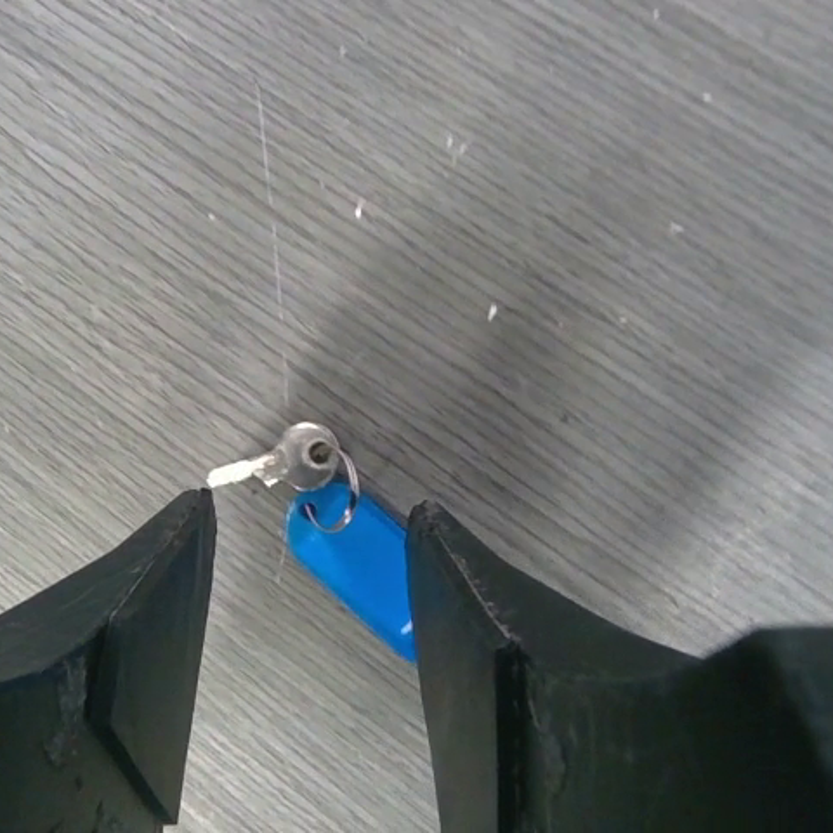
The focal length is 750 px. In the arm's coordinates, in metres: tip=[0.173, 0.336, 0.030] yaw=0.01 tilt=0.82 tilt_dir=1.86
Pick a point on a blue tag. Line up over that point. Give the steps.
Blue tag: pixel (354, 556)
Spot straight below the gripper: (321, 506)
Gap right in the picture ≈ 0.008 m
Gap up in the picture ≈ -0.009 m
Picture right, in the arm's axes = (cos(yaw), sin(yaw)) = (cos(0.01), sin(0.01)) = (1.000, 0.010)
Picture up, in the arm's axes = (-sin(yaw), cos(yaw)) = (-0.010, 1.000)
Move = gap right × picture right + gap up × picture up = 0.008 × (1.000, 0.010) + (-0.009) × (-0.010, 1.000) = (0.008, -0.009) m
New position = tip + move = (0.173, 0.336) + (0.008, -0.009) = (0.181, 0.327) m
Distance to move = √(0.008² + (-0.009)²) = 0.012 m
Already lined up (within 0.02 m)? 0.012 < 0.02, so yes
